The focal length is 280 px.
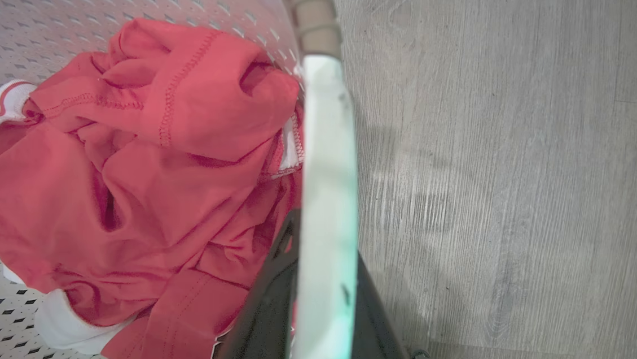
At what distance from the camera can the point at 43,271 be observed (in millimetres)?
162

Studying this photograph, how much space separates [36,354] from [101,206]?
102mm

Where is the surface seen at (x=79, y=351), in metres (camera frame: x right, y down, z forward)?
(-0.144, 0.105, 0.160)

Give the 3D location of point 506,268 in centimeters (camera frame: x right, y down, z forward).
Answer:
(21.6, 10.2, 32.6)

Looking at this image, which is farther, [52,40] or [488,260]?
[488,260]

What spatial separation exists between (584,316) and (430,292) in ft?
0.596

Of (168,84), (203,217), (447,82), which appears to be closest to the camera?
(168,84)

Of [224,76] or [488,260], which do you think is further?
[488,260]

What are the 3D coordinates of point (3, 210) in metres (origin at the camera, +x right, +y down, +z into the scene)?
(-0.183, 0.018, 0.148)

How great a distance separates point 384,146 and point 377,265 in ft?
0.458

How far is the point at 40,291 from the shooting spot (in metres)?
0.163

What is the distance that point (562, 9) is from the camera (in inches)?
12.15

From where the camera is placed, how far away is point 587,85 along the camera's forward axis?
309 millimetres

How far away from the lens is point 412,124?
0.328 meters

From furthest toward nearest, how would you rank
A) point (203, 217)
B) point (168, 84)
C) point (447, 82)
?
point (447, 82)
point (203, 217)
point (168, 84)

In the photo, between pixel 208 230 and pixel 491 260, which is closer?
pixel 208 230

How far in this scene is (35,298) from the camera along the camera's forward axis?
0.167 m

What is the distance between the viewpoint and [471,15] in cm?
31.9

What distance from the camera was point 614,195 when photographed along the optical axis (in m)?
0.314

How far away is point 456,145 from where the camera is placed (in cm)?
32.4

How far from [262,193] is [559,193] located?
1.131 ft

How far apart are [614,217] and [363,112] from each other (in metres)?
0.312

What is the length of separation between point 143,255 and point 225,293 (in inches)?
2.00
